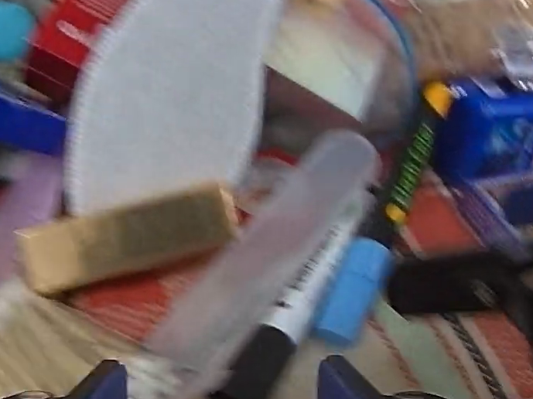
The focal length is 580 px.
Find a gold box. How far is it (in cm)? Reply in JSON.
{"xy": [124, 241], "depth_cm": 21.3}
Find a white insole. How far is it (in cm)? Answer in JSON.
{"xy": [202, 17], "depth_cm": 23.6}
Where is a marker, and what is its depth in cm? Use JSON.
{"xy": [279, 334], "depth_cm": 20.6}
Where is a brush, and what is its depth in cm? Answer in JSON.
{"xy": [16, 334], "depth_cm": 18.6}
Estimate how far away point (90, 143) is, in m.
0.238
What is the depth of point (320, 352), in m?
0.214
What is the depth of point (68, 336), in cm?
19.0
